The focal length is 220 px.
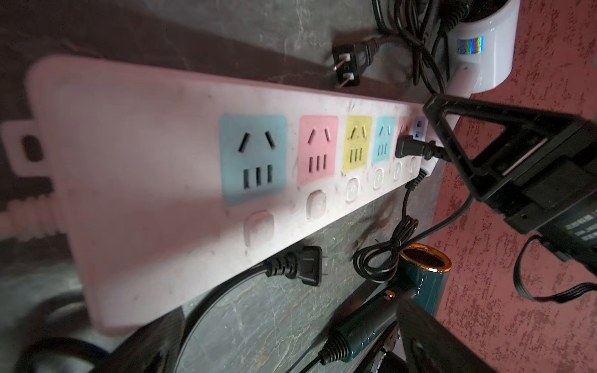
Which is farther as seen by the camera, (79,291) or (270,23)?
(270,23)

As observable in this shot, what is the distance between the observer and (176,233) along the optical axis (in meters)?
0.074

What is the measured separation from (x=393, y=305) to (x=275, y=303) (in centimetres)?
19.3

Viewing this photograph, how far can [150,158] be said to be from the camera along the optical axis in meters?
0.064

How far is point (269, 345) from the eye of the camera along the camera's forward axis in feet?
0.590

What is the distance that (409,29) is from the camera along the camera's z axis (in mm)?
212

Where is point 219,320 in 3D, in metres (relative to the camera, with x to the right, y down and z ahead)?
(-0.049, 0.078, 0.136)

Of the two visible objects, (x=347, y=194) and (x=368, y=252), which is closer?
(x=347, y=194)

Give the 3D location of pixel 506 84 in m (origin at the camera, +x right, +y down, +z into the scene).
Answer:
(0.444, -0.204, 0.491)

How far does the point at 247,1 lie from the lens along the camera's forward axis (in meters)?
0.107

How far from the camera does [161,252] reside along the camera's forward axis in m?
0.071

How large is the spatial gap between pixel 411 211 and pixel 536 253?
0.324 m

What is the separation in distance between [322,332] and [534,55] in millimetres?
634

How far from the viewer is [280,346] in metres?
0.192

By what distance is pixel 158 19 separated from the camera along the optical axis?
3.27 inches

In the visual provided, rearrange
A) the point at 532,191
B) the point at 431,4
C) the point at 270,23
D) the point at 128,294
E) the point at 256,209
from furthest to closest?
1. the point at 431,4
2. the point at 532,191
3. the point at 270,23
4. the point at 256,209
5. the point at 128,294

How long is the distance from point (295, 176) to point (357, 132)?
0.062m

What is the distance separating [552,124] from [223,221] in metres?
0.197

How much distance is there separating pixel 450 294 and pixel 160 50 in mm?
757

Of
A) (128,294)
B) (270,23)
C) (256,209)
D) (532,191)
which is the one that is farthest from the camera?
(532,191)

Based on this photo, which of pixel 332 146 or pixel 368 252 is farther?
pixel 368 252

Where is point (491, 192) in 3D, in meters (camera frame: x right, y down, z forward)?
(0.131, 0.004, 0.155)

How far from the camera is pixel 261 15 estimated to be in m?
0.113
